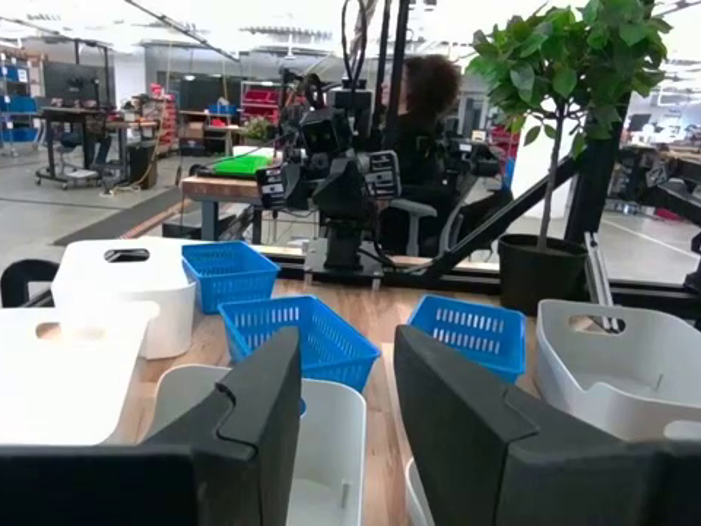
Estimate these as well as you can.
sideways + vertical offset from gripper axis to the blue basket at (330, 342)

Right: 1.1 centimetres, then down: 19.5 centimetres.

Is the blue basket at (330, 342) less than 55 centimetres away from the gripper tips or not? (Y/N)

Y.

